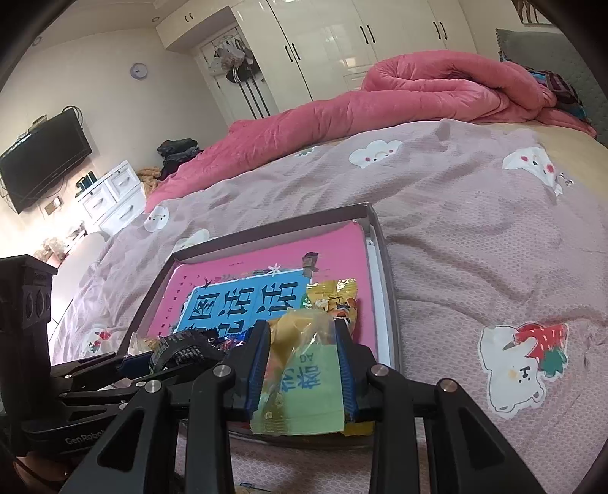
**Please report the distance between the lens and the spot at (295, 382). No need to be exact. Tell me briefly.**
10cm, roughly.

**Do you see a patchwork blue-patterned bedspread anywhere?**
No

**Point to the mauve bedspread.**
(475, 228)

